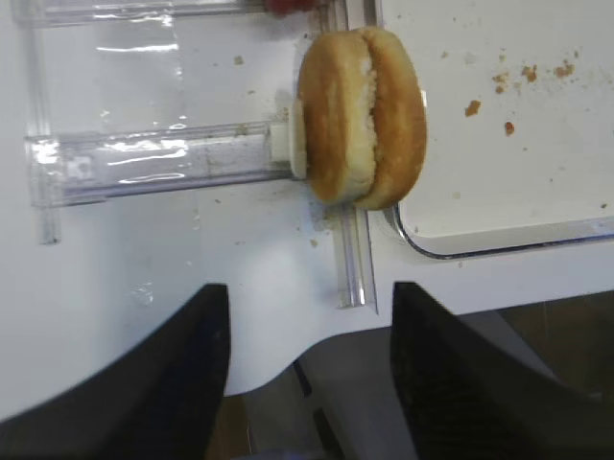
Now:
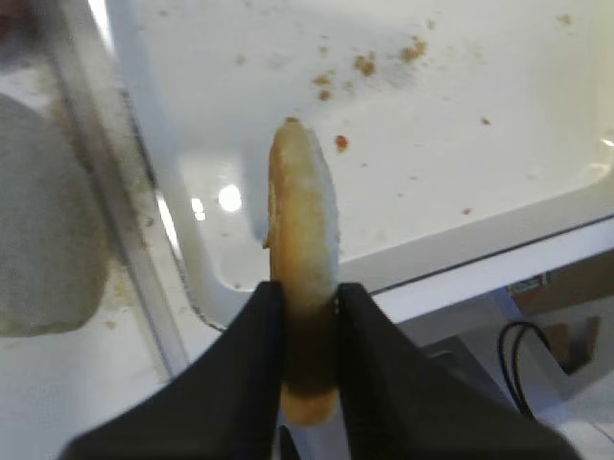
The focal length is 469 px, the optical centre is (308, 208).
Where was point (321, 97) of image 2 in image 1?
[497, 91]
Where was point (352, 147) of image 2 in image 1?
[516, 132]
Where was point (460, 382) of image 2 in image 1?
on the gripper
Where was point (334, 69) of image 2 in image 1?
[507, 72]
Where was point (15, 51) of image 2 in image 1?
[299, 25]
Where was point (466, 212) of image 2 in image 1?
[603, 206]
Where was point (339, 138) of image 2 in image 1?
[507, 124]
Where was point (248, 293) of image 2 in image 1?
[422, 240]
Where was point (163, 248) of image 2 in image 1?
hidden
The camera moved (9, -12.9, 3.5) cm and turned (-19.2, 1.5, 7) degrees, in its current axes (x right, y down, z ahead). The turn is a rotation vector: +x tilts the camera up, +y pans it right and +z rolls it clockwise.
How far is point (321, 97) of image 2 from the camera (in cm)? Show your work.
Match in image 1: (497, 91)
Lens distortion: small
Without the rotation = (497, 91) rotated by (19.2, -1.5, -7) degrees = (485, -123)
Shift in y = -123 - 97 = -220 px
Pixels from centre = -123 - 208 = -331 px
Depth = (focal length * move down - pixels from centre * move ahead) / shift = (469 * (-12.9) - (-331) * 3.5) / (-220) = (-6050.1 - (-1158.5)) / (-220) = -4891.6 / (-220) = 22.2 cm
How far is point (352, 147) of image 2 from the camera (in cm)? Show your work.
Match in image 1: (516, 132)
Lens distortion: small
Without the rotation = (516, 132) rotated by (19.2, -1.5, -7) degrees = (505, -72)
Shift in y = -72 - 147 = -219 px
Pixels from centre = -72 - 208 = -280 px
Depth = (focal length * move down - pixels from centre * move ahead) / shift = (469 * (-12.9) - (-280) * 3.5) / (-219) = (-6050.1 - (-980)) / (-219) = -5070.1 / (-219) = 23.2 cm
